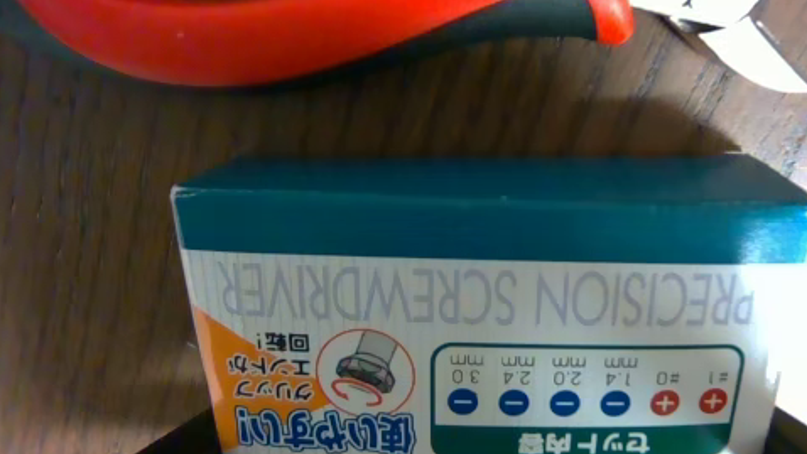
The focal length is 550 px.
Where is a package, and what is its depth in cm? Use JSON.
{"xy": [487, 324], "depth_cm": 6.1}
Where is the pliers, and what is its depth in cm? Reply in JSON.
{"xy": [380, 19], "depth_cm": 6.4}
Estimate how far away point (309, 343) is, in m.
0.06
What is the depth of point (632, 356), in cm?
6.2
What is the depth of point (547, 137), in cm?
7.8
